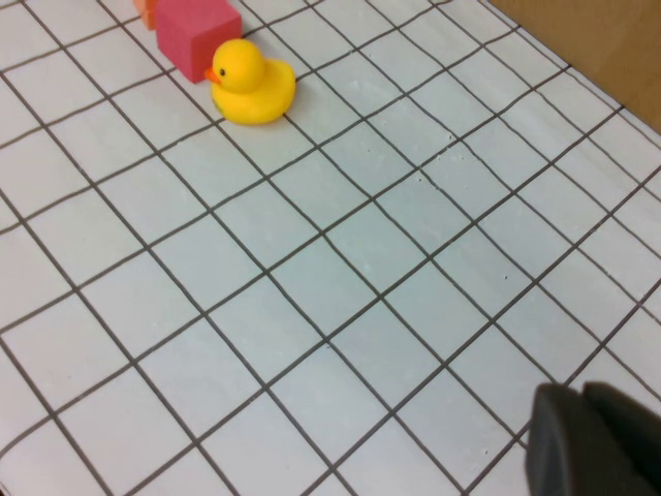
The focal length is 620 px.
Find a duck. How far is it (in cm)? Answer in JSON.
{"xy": [250, 80], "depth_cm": 35.6}
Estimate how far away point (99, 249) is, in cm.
32.2
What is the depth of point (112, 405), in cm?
28.5
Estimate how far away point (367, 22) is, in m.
0.443
